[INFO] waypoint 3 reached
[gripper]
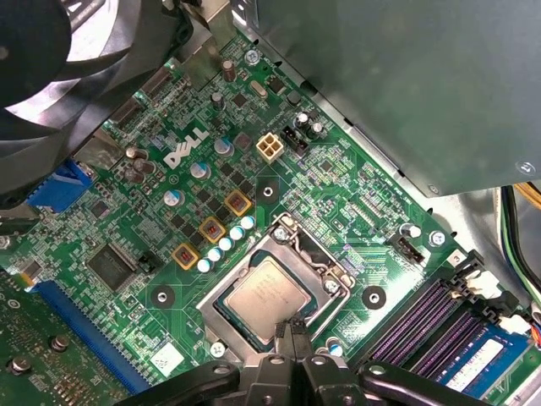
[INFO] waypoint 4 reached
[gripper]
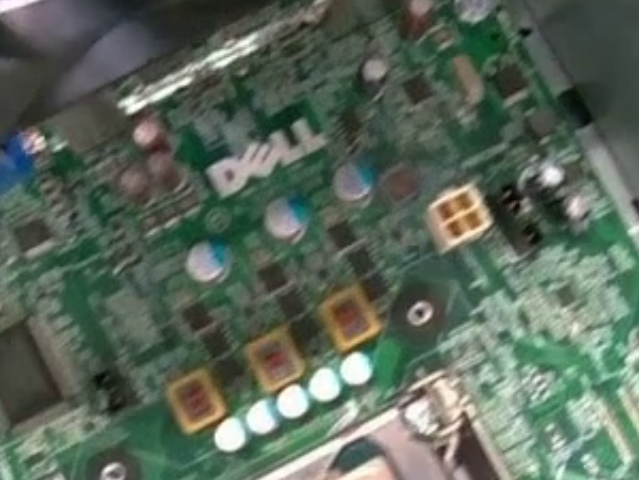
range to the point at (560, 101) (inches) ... 8
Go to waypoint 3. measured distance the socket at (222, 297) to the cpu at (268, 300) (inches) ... 1
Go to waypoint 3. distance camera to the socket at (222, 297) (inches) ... 6
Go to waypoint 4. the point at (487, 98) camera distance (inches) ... 8
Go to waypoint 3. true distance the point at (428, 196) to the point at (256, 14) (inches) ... 5
